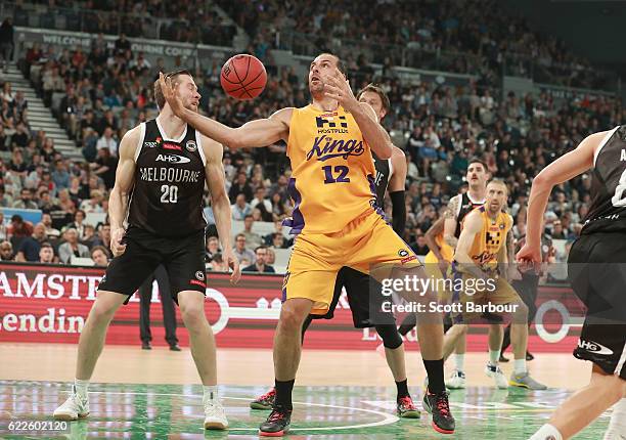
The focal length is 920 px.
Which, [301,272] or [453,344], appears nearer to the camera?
[301,272]

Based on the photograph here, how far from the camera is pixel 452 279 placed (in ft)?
32.5

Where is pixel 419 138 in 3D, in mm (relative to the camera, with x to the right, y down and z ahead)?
(2947, -2242, 25359)

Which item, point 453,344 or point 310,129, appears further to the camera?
point 453,344

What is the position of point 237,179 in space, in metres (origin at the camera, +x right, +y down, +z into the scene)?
(-1.58, -0.85, 19.38)

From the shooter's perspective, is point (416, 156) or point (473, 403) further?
point (416, 156)

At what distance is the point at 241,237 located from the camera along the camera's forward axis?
16.0m

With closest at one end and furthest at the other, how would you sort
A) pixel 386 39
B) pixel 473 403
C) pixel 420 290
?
pixel 420 290 → pixel 473 403 → pixel 386 39

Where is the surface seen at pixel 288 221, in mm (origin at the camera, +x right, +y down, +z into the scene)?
(-170, 11, 6520)

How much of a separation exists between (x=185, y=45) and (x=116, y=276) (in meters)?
19.9

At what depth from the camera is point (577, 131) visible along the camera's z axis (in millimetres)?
30141

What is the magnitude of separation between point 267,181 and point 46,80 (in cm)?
639

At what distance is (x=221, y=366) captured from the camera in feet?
37.5

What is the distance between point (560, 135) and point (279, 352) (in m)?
24.8

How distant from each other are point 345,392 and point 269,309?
20.1 ft

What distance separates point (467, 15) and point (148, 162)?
3029cm

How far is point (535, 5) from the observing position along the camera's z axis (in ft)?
124

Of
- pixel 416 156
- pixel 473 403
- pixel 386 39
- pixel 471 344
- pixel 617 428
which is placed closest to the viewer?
pixel 617 428

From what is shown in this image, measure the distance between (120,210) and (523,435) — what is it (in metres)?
3.29

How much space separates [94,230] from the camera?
16.0m

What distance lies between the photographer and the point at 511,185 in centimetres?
2480

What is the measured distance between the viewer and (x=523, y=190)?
2473 centimetres

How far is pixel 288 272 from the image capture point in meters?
6.23
